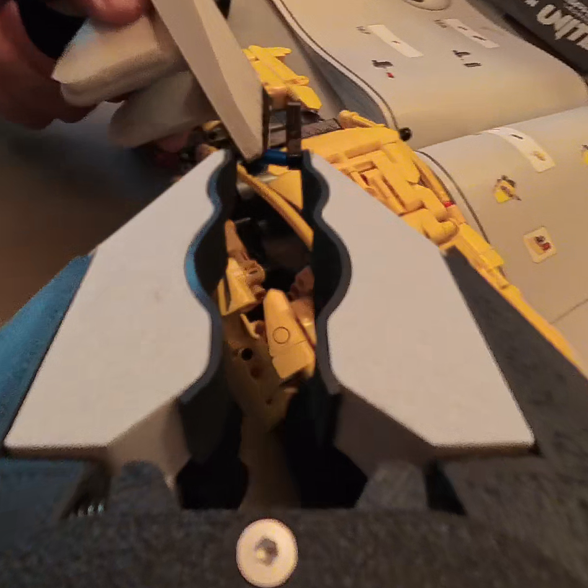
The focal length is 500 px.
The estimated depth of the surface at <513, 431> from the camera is 0.070 metres.
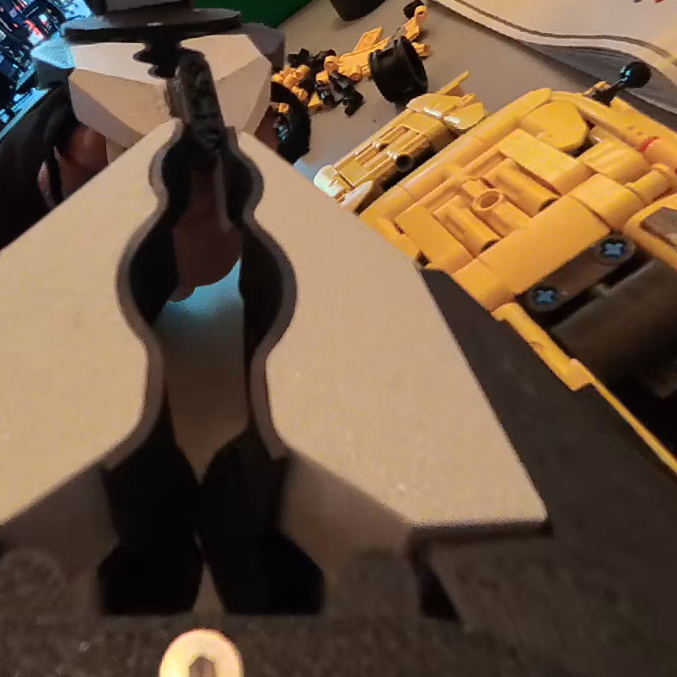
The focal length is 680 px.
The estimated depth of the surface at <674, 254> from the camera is 0.142 metres.
